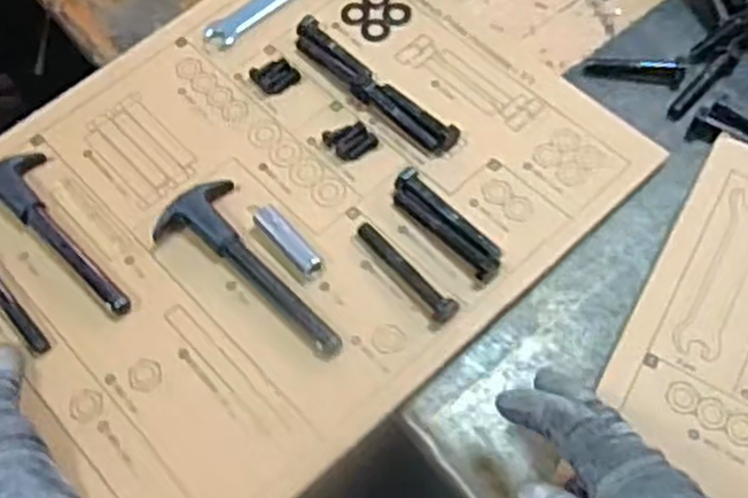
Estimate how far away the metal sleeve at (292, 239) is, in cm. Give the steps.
Opposite edges: (256, 208), (318, 276)
Physical span: about 5.2 cm
Apparent span = sqrt((318 - 256)^2 + (276 - 208)^2) = 92 px
Focal length: about 840 px
Distance from the camera = focal length * physical span / apparent span = 840 * 5.2 / 92 = 47.5 cm
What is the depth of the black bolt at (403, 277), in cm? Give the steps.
Opposite edges: (356, 231), (451, 319)
Physical span: about 7.2 cm
Apparent span = sqrt((451 - 356)^2 + (319 - 231)^2) = 129 px
Distance from the camera = focal length * physical span / apparent span = 840 * 7.2 / 129 = 46.9 cm
